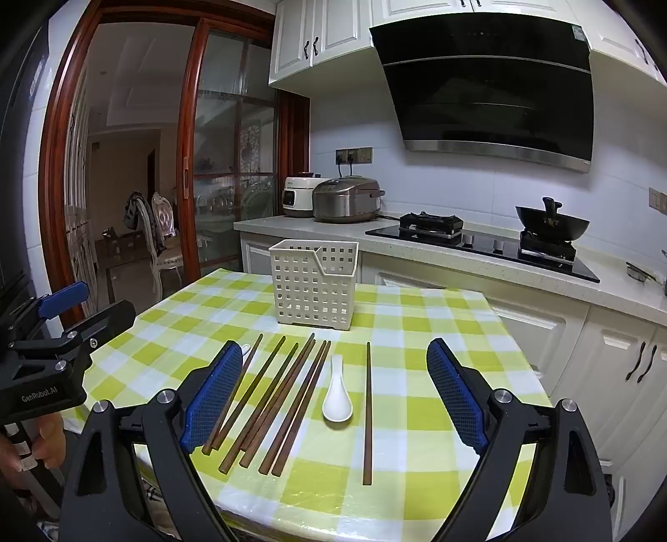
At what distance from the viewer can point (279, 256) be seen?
43.6 cm

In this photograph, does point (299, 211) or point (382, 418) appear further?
point (299, 211)

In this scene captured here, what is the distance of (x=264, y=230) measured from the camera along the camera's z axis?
112.4 centimetres

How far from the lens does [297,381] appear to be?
333 millimetres

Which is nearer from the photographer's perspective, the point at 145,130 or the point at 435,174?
the point at 435,174

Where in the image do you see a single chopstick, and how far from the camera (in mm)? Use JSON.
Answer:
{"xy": [367, 412], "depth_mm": 280}

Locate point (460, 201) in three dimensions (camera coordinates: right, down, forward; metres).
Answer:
(0.602, -0.361, 1.103)

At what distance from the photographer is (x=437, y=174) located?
1.137 meters

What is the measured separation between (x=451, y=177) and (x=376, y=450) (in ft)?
3.974

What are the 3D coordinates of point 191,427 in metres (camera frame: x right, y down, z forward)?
(-0.046, 0.048, 0.062)

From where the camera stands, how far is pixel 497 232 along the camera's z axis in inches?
39.50

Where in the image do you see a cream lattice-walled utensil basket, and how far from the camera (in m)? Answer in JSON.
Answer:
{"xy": [313, 284], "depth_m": 0.442}

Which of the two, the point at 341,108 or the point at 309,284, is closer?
the point at 309,284

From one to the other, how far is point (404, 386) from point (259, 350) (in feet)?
0.770

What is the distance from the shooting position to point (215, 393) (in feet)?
0.271

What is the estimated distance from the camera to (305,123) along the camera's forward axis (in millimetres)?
1526

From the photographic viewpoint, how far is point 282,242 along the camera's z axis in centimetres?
49.1

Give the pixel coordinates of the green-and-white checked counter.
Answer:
(438,333)

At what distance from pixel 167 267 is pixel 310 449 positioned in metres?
2.381

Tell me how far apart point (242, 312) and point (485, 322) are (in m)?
0.520
